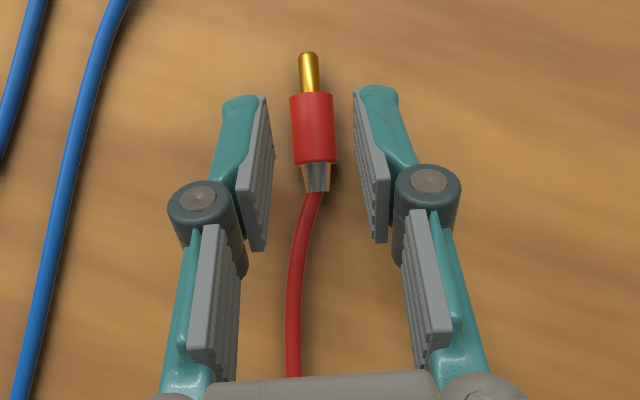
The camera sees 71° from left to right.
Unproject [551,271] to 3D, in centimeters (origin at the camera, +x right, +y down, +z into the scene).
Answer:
(8.5, 2.6, 16.6)

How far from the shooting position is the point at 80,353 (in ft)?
0.551

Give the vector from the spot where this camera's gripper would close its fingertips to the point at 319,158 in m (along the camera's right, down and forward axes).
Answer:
(0.002, 0.001, 0.018)

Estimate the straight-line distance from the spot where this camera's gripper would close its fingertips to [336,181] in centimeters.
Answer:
3.5

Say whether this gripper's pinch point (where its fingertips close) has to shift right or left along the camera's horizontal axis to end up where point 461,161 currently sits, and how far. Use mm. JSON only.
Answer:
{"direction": "right", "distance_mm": 55}

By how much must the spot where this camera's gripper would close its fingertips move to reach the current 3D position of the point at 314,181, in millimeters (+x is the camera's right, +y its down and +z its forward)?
(0, 9, 21)

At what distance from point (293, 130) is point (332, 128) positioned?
1.4 centimetres

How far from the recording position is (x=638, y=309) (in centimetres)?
16.5

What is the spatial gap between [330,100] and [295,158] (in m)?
0.024

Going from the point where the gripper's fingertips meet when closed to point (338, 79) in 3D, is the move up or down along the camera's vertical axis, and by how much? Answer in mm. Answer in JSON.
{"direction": "up", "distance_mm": 31}

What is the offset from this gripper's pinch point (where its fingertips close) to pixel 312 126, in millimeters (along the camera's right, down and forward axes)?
(-1, -10, 18)

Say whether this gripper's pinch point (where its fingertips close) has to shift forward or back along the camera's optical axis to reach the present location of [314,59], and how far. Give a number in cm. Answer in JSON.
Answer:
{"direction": "forward", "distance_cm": 2.4}

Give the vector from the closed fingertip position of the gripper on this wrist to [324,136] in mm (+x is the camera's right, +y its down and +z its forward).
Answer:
(4, -7, 19)

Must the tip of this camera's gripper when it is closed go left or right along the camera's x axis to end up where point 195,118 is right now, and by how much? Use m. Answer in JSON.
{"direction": "left", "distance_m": 0.045}

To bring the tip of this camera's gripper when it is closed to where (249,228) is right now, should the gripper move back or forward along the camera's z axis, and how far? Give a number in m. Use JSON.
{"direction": "back", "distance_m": 0.020}

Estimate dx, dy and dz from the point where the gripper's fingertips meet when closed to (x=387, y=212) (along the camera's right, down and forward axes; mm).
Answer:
(19, 18, -22)

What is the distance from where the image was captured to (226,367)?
0.088 meters

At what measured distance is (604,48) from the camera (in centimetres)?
16.9

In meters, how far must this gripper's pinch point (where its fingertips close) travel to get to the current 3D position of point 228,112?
0.027

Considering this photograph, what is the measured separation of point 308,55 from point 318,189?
0.048 meters
